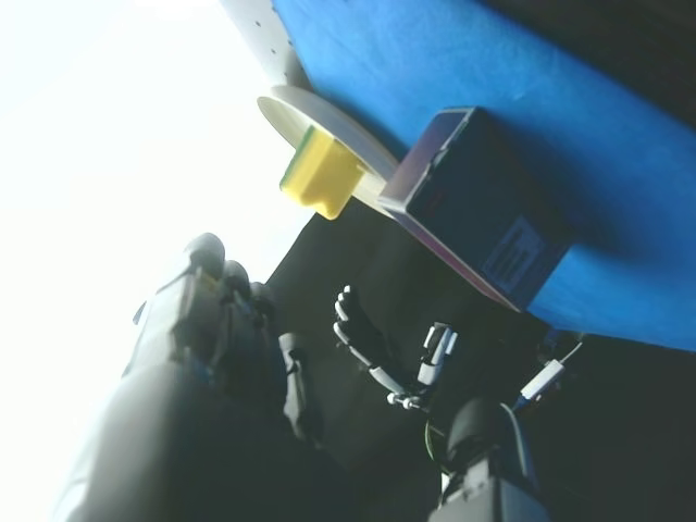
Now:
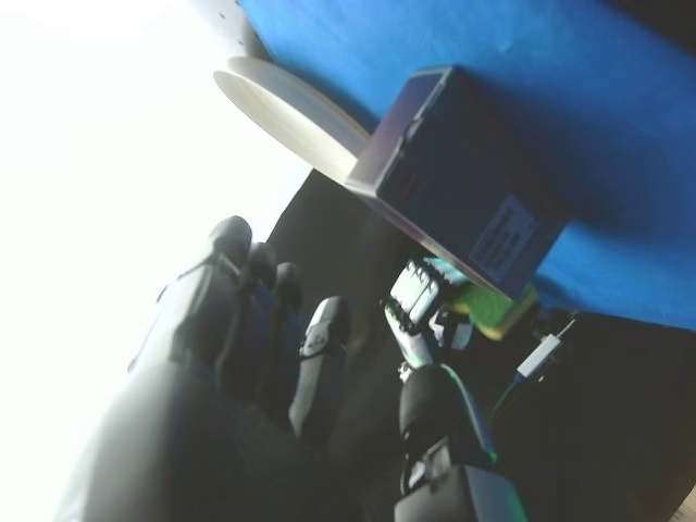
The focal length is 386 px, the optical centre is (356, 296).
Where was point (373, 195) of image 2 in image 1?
[402, 210]
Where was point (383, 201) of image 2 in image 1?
[410, 216]
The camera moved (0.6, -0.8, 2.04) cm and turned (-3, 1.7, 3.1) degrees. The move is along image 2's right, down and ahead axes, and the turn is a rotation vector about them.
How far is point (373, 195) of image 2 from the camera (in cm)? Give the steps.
Same point in image 1: (402, 210)
Lens distortion: small
Without the rotation = (402, 210) rotated by (3, -1.7, -3.1) degrees = (386, 187)
Parallax in x = 386 - 373 = 13 px
Pixels from centre = 386 - 356 = 30 px
Depth = (focal length · move right - pixels from centre · move ahead) / parallax = (386 · 0.6 - 30 · 2.04) / 13 = (231.6 - 61.2) / 13 = 170.4 / 13 = 13.1 cm
